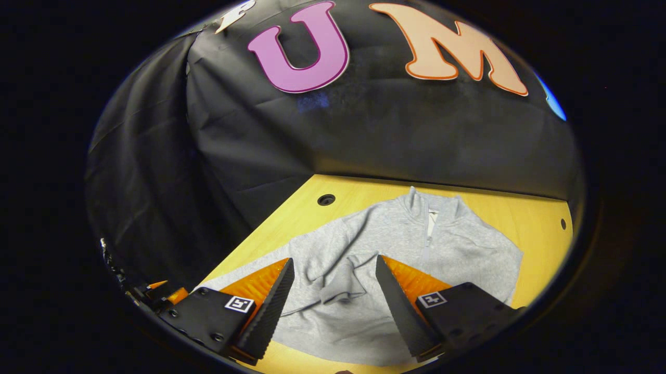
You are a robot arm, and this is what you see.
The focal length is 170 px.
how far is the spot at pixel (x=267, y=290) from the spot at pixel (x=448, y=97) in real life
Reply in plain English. The real-world distance between the spot at pixel (x=448, y=97) and the spot at pixel (x=267, y=290) is approximately 47.0 cm.
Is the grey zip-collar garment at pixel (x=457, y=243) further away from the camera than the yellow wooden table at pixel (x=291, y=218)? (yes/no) No.
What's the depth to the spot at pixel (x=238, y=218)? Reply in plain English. Along the camera's viewing axis, the spot at pixel (x=238, y=218) is 67.3 cm out.
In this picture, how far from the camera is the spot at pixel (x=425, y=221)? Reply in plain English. The estimated depth of the spot at pixel (x=425, y=221) from the camera is 34.1 cm.
